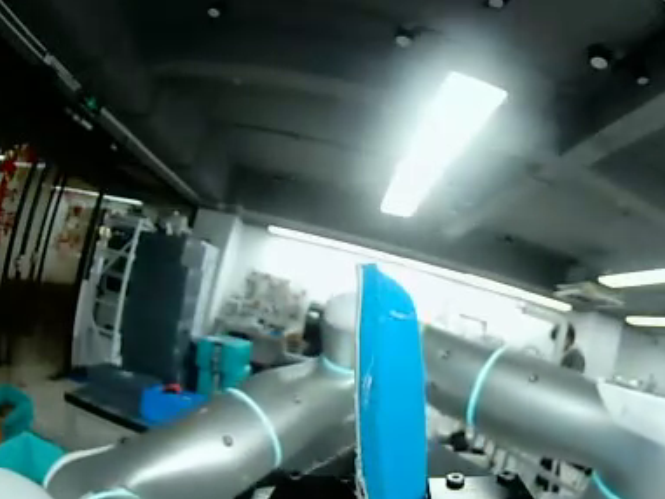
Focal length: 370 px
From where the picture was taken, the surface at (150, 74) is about 310 centimetres away.
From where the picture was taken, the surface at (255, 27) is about 248 centimetres away.
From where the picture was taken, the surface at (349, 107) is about 309 centimetres away.
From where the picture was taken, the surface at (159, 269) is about 180 centimetres away.
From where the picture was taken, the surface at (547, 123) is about 233 centimetres away.
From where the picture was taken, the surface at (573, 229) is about 348 centimetres away.
